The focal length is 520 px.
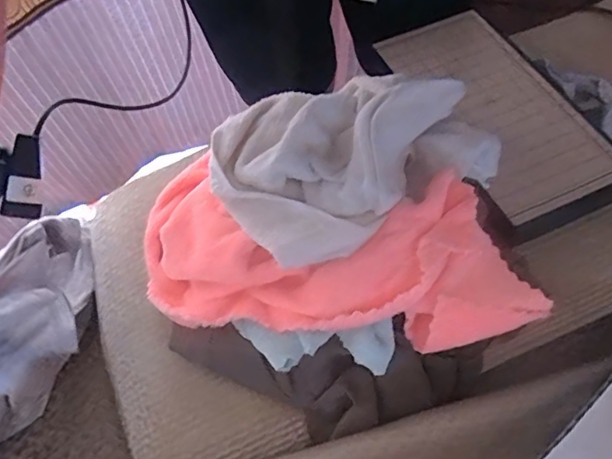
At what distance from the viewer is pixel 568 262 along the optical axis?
1.567 ft

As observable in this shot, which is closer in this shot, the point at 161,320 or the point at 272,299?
the point at 272,299

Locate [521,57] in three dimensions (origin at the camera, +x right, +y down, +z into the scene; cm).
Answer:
(23.4, -18.6, 56.0)

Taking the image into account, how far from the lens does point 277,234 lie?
1.275 feet

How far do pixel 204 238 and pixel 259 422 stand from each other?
0.16m

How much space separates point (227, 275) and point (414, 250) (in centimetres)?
14.4

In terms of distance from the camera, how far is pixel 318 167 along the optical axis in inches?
16.10

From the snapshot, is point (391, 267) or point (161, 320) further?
point (161, 320)

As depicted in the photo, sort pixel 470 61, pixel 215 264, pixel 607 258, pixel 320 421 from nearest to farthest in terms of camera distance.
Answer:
pixel 215 264 < pixel 320 421 < pixel 607 258 < pixel 470 61

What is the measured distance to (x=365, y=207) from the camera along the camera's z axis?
1.317 feet

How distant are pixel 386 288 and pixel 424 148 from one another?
14.1cm

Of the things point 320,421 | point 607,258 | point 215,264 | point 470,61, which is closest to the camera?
point 215,264

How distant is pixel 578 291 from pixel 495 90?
217mm

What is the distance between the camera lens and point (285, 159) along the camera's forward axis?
397mm

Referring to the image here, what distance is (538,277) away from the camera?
46.7 centimetres

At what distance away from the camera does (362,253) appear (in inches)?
15.76

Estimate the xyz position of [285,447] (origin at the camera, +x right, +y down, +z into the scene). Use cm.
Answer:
(-1.7, 18.0, 43.3)

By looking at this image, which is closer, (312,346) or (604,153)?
(312,346)

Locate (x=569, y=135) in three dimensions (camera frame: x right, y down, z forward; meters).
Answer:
(0.255, -0.091, 0.497)

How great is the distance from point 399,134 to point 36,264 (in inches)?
14.05

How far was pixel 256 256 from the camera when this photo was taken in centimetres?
40.2

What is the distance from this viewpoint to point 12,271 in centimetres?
48.6

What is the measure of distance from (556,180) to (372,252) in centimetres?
20.5
